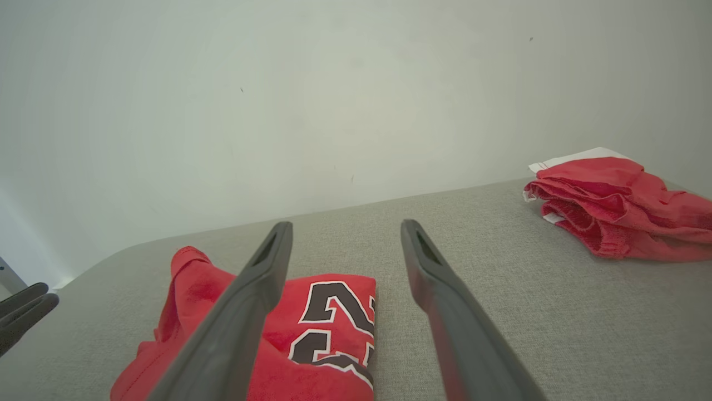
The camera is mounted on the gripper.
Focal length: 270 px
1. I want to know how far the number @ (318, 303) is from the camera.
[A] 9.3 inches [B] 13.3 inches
[A] 9.3 inches
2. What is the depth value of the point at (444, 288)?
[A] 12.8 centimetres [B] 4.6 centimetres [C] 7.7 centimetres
[C] 7.7 centimetres
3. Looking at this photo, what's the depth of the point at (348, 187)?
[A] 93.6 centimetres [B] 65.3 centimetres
[B] 65.3 centimetres
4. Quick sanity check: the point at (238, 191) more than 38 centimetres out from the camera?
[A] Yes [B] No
[A] Yes
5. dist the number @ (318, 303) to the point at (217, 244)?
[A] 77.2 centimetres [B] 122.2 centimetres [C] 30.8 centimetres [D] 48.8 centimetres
[C] 30.8 centimetres
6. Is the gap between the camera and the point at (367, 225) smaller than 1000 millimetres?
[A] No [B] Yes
[B] Yes
